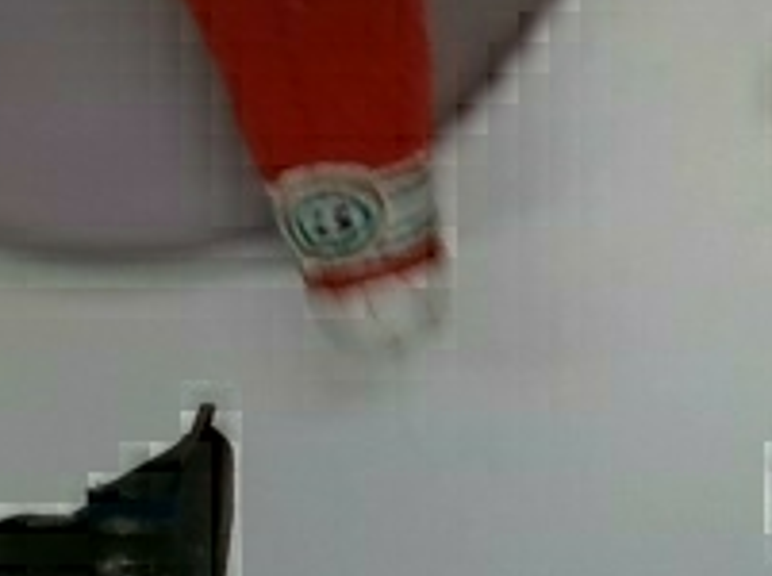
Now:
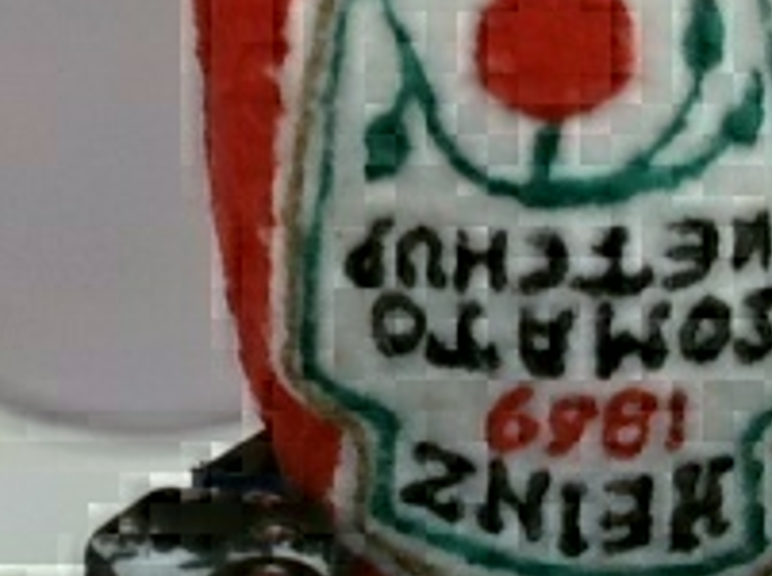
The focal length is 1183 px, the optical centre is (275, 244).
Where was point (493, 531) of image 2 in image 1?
moved
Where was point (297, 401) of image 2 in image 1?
moved
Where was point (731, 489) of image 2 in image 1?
moved
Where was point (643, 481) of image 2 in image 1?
moved
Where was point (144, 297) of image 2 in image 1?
out of view
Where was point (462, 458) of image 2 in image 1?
moved
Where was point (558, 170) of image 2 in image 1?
out of view
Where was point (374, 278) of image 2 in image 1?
moved
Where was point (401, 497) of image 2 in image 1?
moved
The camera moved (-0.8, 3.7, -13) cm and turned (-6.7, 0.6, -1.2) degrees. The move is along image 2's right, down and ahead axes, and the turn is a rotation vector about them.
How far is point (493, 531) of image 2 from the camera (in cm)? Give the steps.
Match in image 1: it moved, so can't triangulate
Estimated depth ≈ 12.7 cm
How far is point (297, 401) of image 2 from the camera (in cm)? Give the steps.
Match in image 1: it moved, so can't triangulate
Estimated depth ≈ 13.0 cm
